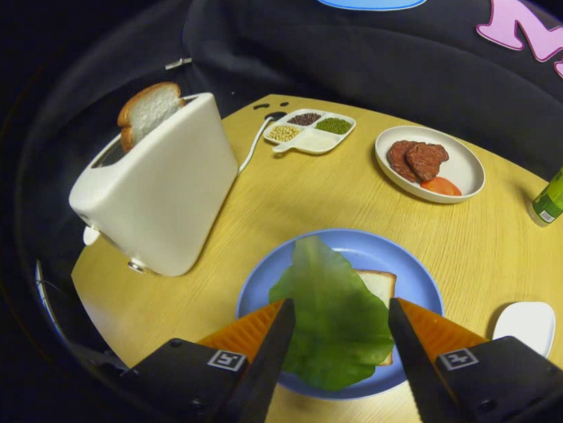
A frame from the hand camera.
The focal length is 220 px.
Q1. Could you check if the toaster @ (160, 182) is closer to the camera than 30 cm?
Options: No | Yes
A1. Yes

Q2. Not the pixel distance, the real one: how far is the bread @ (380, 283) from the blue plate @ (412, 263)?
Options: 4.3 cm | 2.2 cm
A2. 4.3 cm

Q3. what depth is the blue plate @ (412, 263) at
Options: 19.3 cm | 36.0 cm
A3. 19.3 cm

